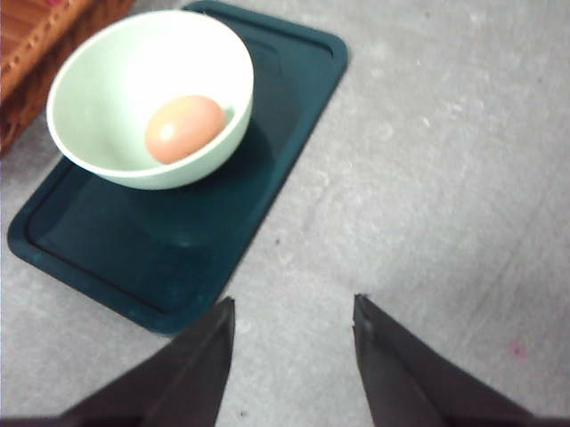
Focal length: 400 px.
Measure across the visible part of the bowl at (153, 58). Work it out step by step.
Real size ≈ 13.4 cm
Edges: (48, 100), (251, 100)
Size in pixels = 251 − 48 = 203 px
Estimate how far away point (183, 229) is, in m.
0.28
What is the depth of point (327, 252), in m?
0.27
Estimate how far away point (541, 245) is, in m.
0.26
